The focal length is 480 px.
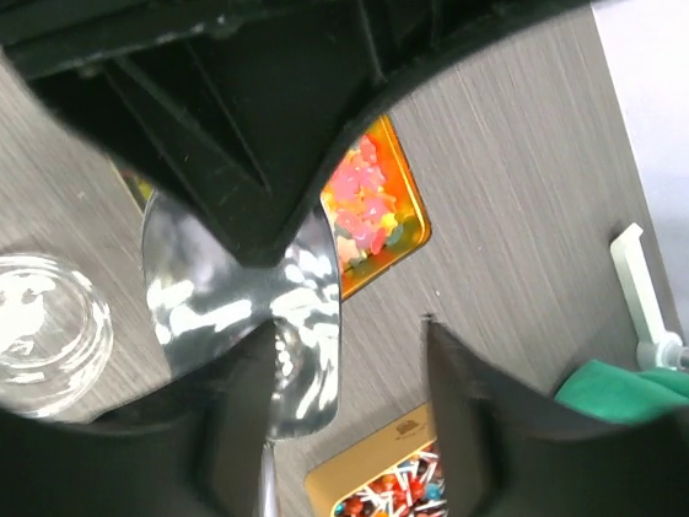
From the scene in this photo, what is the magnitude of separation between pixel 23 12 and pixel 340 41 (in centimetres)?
4.7

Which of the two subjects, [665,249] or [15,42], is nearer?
[15,42]

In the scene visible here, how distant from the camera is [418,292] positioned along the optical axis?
42.3 cm

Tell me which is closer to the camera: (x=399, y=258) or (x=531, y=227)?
(x=399, y=258)

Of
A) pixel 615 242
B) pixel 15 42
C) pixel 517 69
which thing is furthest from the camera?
pixel 615 242

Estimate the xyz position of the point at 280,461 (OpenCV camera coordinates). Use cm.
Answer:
(-5.0, 15.8, 37.0)

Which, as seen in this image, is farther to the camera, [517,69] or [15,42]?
[517,69]

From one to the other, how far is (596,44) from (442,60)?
556 mm

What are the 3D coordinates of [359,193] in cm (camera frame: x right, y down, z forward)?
(1.2, -5.0, 37.0)

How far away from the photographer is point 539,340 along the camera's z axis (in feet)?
1.650

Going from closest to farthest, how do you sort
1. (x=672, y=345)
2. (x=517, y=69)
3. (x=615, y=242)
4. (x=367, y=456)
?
(x=367, y=456), (x=517, y=69), (x=615, y=242), (x=672, y=345)

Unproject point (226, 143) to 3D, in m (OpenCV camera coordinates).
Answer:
(-0.025, -0.024, 0.102)

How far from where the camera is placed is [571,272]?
0.519 metres

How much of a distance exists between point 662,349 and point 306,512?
18.58 inches

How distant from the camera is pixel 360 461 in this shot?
0.375 meters

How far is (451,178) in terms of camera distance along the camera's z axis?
1.418ft

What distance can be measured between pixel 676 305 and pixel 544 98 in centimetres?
36.2

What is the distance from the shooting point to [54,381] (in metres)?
0.295

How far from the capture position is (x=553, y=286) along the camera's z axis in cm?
50.7

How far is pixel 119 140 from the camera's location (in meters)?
0.102

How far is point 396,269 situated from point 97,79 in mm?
330

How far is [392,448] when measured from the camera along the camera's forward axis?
0.379 m

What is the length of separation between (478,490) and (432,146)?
1.223ft
